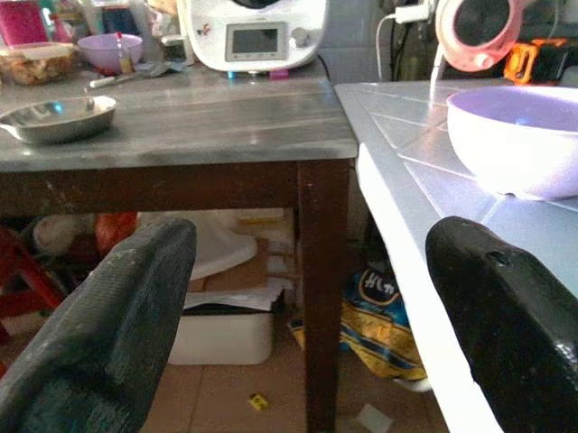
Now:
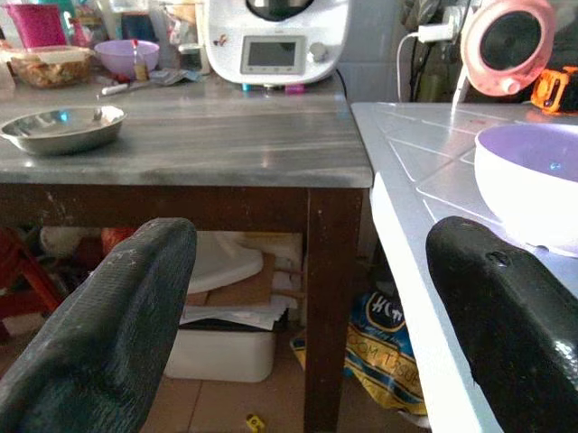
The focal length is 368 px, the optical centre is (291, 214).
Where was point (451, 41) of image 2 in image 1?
[426, 21]
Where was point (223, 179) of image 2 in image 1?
[217, 157]
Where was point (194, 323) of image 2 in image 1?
[194, 308]
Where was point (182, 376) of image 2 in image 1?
[184, 363]
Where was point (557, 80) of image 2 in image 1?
[527, 53]
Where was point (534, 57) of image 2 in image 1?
[504, 32]
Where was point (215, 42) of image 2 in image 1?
[199, 32]
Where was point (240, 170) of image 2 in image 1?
[233, 147]
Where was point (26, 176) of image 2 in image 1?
[27, 164]
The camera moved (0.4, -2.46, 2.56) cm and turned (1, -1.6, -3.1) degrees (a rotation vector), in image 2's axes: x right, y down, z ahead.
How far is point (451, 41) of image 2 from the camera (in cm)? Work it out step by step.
Match in image 1: (426, 21)
Lens distortion: small
Without the rotation = (426, 21) rotated by (-1, 1.6, 3.1) degrees = (447, 35)
Disparity in y = 35 - 41 = -6 px, too small to triangulate
Depth: about 70.2 cm
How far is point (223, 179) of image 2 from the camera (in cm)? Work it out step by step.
Match in image 1: (217, 157)
Lens distortion: small
Without the rotation = (217, 157) rotated by (-1, 1.6, 3.1) degrees = (231, 160)
Disparity in y = 160 - 179 = -19 px
Pixels from centre = 160 - 214 = -54 px
Depth = (focal length * move down - pixels from centre * move ahead) / disparity = (368 * (-2.46) - (-54) * 2.56) / (-19) = (-905.28 - (-138.24)) / (-19) = -767.04 / (-19) = 40.4 cm
